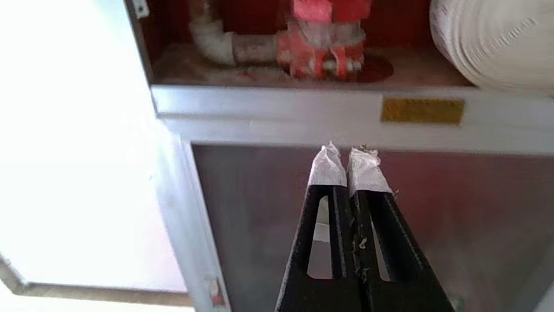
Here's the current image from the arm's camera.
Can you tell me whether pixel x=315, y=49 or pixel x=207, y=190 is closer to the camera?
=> Pixel x=315, y=49
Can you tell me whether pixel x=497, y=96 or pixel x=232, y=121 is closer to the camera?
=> Pixel x=497, y=96
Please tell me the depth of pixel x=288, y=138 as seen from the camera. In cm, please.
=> 47.1 centimetres
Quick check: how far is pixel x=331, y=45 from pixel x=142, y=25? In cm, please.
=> 20.7 centimetres
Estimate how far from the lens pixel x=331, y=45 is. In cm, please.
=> 44.7 centimetres
